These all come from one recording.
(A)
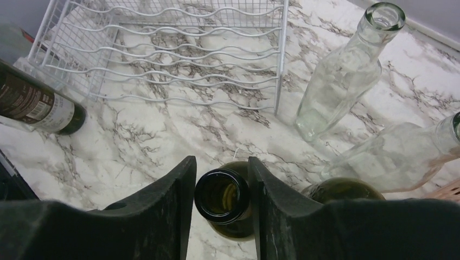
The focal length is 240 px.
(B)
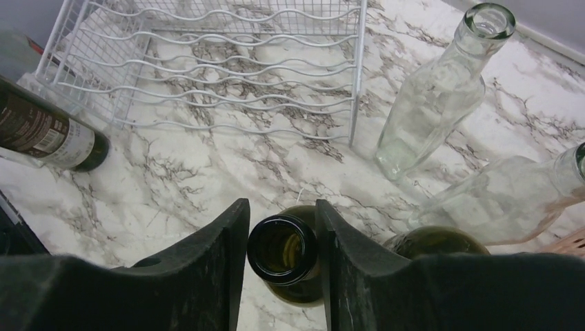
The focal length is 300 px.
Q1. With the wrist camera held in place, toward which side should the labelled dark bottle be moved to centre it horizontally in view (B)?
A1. right

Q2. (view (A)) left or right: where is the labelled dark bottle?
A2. left

